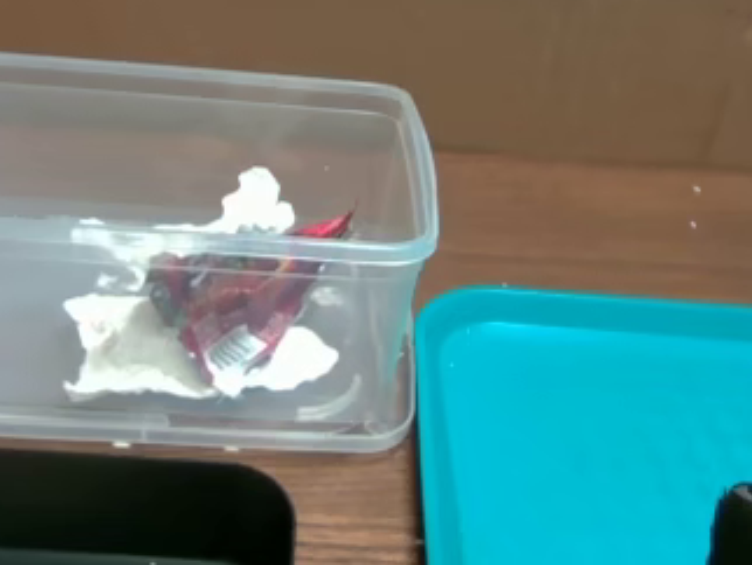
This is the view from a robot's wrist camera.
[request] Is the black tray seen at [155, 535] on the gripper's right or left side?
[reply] left
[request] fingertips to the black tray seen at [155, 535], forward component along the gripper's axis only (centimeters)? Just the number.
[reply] 12.5
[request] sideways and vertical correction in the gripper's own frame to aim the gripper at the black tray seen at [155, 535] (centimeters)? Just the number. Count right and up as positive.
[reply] (-7.0, -13.9)
